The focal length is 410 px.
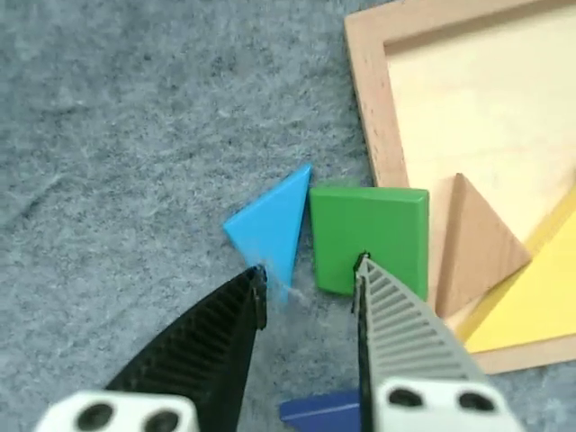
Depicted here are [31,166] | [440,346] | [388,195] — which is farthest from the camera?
[31,166]

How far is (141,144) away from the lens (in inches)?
5.23

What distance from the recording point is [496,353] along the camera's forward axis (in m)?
0.136

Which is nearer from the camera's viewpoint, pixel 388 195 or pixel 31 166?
pixel 388 195

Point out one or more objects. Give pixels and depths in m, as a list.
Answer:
- light blue triangle (271, 225): 0.129 m
- green square (369, 235): 0.122 m

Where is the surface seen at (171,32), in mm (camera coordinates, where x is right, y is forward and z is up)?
(-35, 123, 55)

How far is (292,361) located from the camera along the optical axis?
0.495 feet

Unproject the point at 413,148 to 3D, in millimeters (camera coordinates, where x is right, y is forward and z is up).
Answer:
(39, 127, 21)

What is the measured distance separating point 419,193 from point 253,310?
0.058 metres

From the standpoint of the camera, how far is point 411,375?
77 mm

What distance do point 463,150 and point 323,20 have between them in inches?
2.29

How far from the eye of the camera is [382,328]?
0.090 meters

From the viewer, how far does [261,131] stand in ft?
0.426

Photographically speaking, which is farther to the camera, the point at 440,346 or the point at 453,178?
the point at 453,178

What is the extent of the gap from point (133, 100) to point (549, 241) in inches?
5.37

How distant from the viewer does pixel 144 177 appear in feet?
0.446

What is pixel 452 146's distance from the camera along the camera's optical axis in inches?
4.96

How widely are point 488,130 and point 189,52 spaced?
3.71 inches
